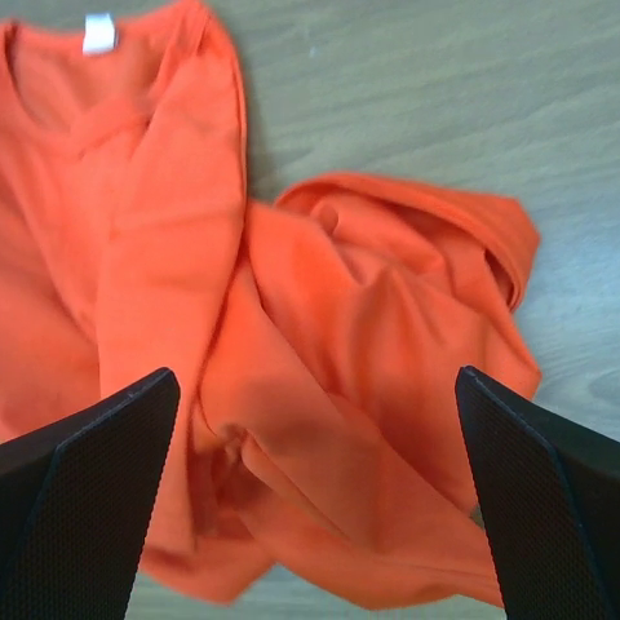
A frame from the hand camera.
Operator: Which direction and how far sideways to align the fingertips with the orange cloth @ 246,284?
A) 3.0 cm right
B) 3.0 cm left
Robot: B) 3.0 cm left
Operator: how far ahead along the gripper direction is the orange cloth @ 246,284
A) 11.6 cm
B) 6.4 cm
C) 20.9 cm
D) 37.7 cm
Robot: B) 6.4 cm
